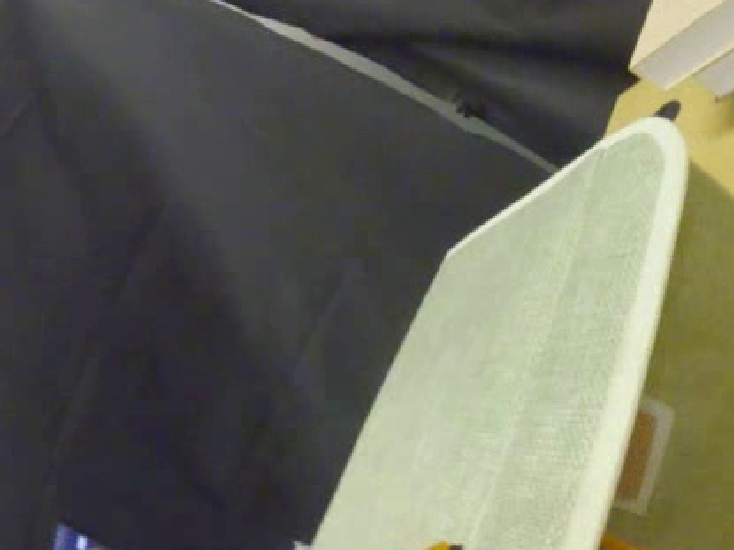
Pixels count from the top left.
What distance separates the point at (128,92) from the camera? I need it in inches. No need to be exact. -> 38 inches.
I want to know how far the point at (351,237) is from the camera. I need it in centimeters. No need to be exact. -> 99 centimeters.
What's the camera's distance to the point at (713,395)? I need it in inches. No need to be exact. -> 6 inches.
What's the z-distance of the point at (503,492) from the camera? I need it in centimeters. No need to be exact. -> 15 centimeters.
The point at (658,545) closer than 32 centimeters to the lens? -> Yes.
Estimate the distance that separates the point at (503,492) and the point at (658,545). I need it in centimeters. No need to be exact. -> 5 centimeters.
